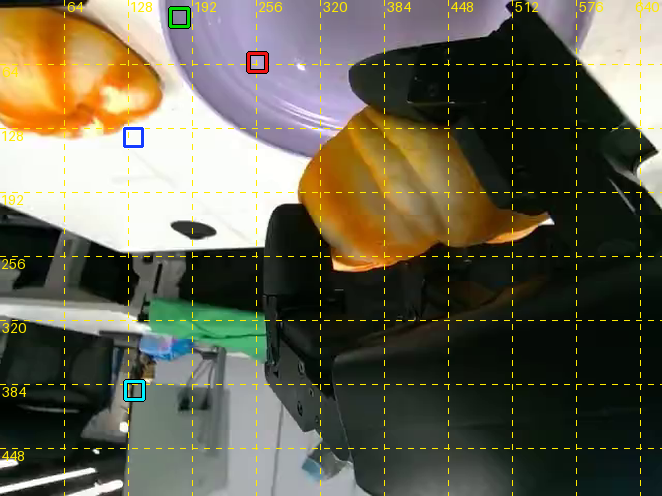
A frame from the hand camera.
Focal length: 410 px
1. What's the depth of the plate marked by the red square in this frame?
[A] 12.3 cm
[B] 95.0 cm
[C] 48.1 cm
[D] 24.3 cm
D
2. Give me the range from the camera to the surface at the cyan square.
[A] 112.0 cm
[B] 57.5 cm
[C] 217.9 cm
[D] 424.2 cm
A
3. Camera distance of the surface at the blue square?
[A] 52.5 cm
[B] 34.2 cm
B
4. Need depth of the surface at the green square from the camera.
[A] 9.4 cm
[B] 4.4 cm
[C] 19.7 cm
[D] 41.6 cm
C
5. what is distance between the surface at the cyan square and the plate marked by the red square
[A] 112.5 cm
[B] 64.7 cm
A
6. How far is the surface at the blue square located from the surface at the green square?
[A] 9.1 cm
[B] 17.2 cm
B
